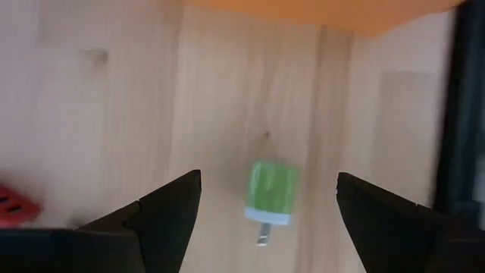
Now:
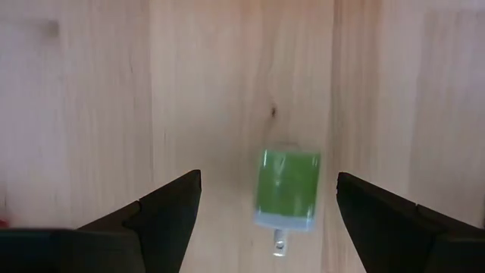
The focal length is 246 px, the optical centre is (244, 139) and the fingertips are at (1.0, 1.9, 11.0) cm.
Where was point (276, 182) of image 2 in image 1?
[267, 186]
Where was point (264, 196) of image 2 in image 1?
[256, 197]
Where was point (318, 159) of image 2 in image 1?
[297, 172]
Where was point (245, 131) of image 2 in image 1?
[243, 148]
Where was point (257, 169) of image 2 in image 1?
[252, 176]
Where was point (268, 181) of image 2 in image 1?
[260, 185]
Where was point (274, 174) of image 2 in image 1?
[265, 181]
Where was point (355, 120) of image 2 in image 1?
[327, 145]
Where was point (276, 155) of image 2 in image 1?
[268, 166]
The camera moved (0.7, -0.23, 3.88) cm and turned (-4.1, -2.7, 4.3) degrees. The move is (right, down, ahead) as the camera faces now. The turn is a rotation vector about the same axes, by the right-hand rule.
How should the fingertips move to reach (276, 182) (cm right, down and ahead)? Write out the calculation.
Same point in image 1: (267, 186)
Lens distortion: small
Without the rotation = (267, 186) rotated by (4.1, 2.7, -4.3) degrees = (281, 166)
Shift in y = 166 - 182 = -16 px
Pixels from centre = 166 - 139 = 27 px
Depth = (focal length × move down - pixels from centre × move ahead) / shift = (246 × (-0.23) - 27 × 3.88) / (-16) = (-56.58 - 104.76) / (-16) = -161.34 / (-16) = 10.1 cm
Right of the camera = (x - centre x) × depth / focal length = (276 - 244) × 10.1 / 246 = 1.3 cm
Down from the camera = (y - centre y) × depth / focal length = (182 - 139) × 10.1 / 246 = 1.8 cm
From the fingertips = (right, down, depth) - fingertips = (1.3, 1.8, 10.1) - (1.0, 1.9, 11.0) = (0.3, -0.1, -0.9) cm
Between the fingers? yes
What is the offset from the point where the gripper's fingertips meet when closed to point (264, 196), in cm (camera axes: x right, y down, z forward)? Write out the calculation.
Same point in image 1: (256, 197)
Lens distortion: small
Without the rotation = (256, 197) rotated by (4.1, 2.7, -4.3) degrees = (271, 177)
Shift in y = 177 - 196 = -19 px
Pixels from centre = 177 - 139 = 38 px
Depth = (focal length × move down - pixels from centre × move ahead) / shift = (246 × (-0.23) - 38 × 3.88) / (-19) = (-56.58 - 147.44) / (-19) = -204.02 / (-19) = 10.7 cm
Right of the camera = (x - centre x) × depth / focal length = (264 - 244) × 10.7 / 246 = 0.9 cm
Down from the camera = (y - centre y) × depth / focal length = (196 - 139) × 10.7 / 246 = 2.5 cm
From the fingertips = (right, down, depth) - fingertips = (0.9, 2.5, 10.7) - (1.0, 1.9, 11.0) = (-0.1, 0.6, -0.3) cm
Between the fingers? yes
